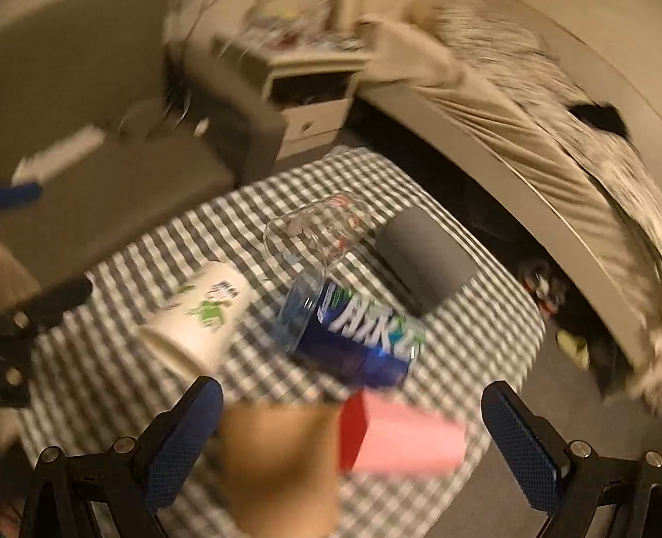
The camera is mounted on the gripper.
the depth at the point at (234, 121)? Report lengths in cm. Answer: 62 cm
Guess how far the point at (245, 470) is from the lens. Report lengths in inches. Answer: 6 in
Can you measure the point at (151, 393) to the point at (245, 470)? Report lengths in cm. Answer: 12 cm
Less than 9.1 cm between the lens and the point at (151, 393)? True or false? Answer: false
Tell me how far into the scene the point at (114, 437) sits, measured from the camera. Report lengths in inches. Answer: 7 in
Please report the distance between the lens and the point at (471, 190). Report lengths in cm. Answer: 131 cm
